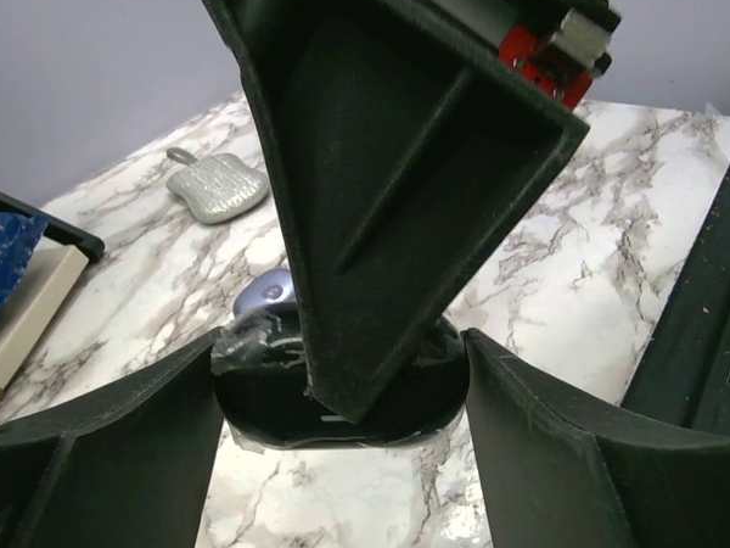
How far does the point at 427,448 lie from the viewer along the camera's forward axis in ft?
0.962

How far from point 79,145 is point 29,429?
706 mm

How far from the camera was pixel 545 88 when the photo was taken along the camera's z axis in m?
0.094

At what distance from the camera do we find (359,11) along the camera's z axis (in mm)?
88

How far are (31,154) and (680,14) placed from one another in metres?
0.787

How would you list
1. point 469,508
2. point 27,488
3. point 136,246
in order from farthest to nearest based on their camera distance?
point 136,246 > point 469,508 > point 27,488

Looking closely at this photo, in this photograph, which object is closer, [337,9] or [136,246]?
[337,9]

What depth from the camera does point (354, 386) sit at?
0.110m

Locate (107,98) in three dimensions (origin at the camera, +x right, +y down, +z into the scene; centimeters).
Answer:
(-36.1, -24.7, 66.7)

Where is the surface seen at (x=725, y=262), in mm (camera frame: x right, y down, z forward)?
(277, -9, 361)

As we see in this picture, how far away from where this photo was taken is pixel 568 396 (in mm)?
90

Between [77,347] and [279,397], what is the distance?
1.254 feet

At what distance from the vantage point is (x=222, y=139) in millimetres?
684

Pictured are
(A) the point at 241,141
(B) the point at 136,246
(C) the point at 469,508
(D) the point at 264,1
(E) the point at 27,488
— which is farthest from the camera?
(A) the point at 241,141

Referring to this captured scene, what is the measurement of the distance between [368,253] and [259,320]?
0.038 meters

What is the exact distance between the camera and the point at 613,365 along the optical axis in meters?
0.311

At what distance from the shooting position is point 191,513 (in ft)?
0.373

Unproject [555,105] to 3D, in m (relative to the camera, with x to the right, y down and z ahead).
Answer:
(0.034, -0.030, 0.084)

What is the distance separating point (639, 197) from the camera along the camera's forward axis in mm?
430

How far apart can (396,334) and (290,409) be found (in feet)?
0.113

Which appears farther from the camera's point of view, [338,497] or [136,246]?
[136,246]

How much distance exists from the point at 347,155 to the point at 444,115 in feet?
0.070
